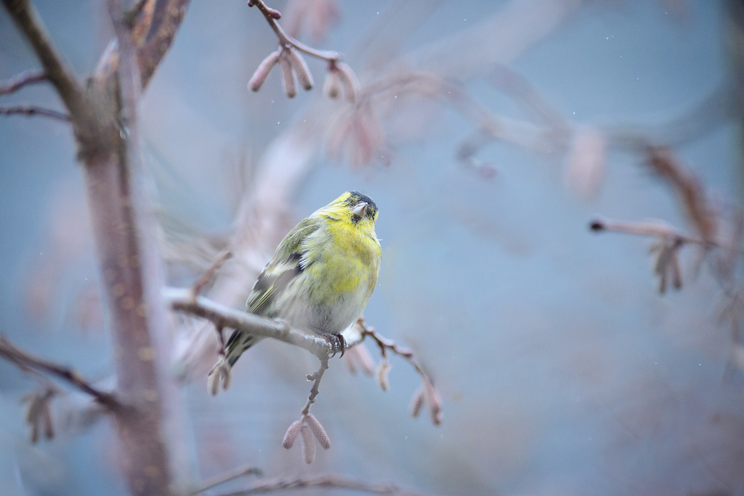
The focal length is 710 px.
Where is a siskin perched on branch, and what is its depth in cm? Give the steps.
Location: (315, 276)
Edge pixels: (213, 392), (376, 206)
Span in the image = √((376 - 213)² + (392 - 206)²) = 247 px
Real span ≈ 13.2 cm
Depth = focal length · real span / span in the image = 710 · 13.2 / 247 = 37.9 cm
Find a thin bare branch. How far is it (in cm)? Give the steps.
Location: (252, 322)
Edge pixels: (163, 295), (359, 341)
Span in the image = √((359 - 163)² + (341 - 295)²) = 201 px
Real span ≈ 8.2 cm
Depth = focal length · real span / span in the image = 710 · 8.2 / 201 = 29.0 cm
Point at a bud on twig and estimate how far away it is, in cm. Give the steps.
Location: (40, 414)
Edge pixels: (38, 440), (39, 392)
Span in the image = √((39 - 38)² + (440 - 392)²) = 48 px
Real span ≈ 2.1 cm
Depth = focal length · real span / span in the image = 710 · 2.1 / 48 = 31.1 cm
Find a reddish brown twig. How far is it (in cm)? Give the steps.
Location: (412, 361)
Edge pixels: (359, 318), (441, 422)
Span in the image = √((441 - 359)² + (422 - 318)²) = 132 px
Real span ≈ 6.6 cm
Depth = focal length · real span / span in the image = 710 · 6.6 / 132 = 35.5 cm
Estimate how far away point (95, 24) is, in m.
0.450
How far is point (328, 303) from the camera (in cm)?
37.5
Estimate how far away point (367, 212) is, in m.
0.382
